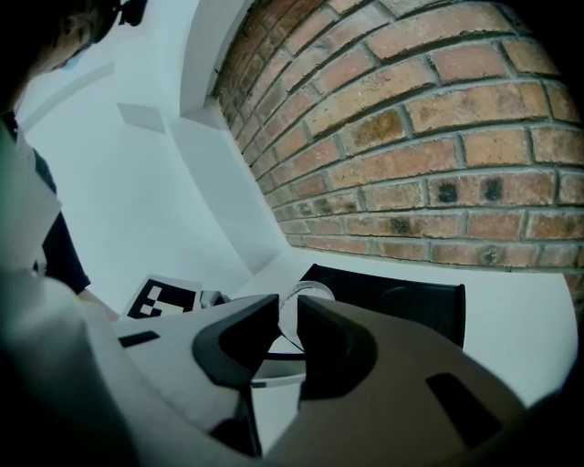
Prompt: Pixel (265,200) and pixel (411,277): which one is nearer to the camera?
Response: Pretty sure it's pixel (411,277).

Prompt: Find the distance between pixel (328,228) and the camera.
Response: Approximately 36.4 centimeters.

Prompt: Checking: how far is pixel (187,268) from my camera right now?
Response: Looks like 39.3 centimeters.

Prompt: Which of pixel (322,235) and pixel (349,160) is at the front, depth-wise?
Response: Pixel (349,160) is the nearer one.

